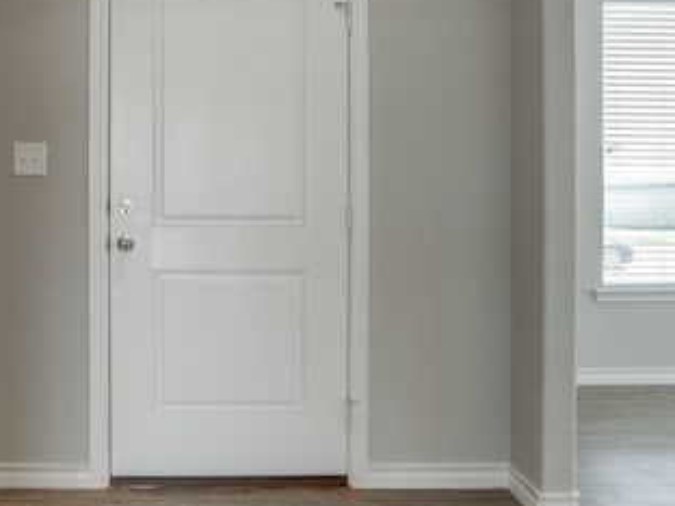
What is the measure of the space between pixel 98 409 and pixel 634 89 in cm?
349

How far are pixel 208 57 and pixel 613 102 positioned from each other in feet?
8.94

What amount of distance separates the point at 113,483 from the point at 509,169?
1892 millimetres

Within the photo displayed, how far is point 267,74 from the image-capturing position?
113 inches

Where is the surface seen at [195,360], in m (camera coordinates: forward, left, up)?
(2.93, 0.54, -0.40)

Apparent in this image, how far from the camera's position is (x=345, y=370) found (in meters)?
3.01

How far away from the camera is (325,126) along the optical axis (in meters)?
2.92

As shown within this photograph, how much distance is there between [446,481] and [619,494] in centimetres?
62

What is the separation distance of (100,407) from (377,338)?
1.07 meters

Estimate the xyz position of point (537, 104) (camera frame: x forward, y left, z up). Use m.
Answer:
(2.76, -0.67, 0.51)

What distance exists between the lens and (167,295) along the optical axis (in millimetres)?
2900

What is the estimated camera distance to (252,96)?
9.43ft

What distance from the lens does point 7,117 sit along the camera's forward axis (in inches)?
108

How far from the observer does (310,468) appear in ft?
9.87

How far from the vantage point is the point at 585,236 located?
4.66 m

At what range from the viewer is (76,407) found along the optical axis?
9.35ft

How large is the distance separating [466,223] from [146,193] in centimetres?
120

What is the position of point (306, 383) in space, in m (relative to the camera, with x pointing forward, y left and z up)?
(2.99, 0.13, -0.49)
